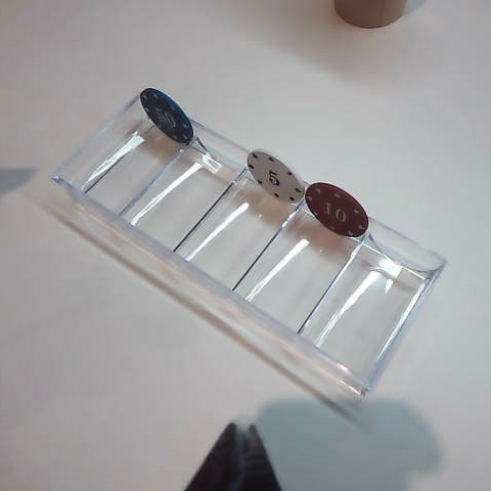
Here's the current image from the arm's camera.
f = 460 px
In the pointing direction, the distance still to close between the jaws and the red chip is 15.7 centimetres.
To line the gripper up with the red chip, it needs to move 3.4 centimetres to the right.
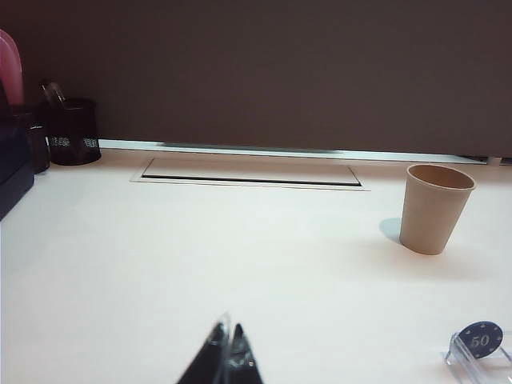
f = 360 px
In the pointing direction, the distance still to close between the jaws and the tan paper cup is 28.4 centimetres.
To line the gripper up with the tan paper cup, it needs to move 19.6 centimetres to the right.
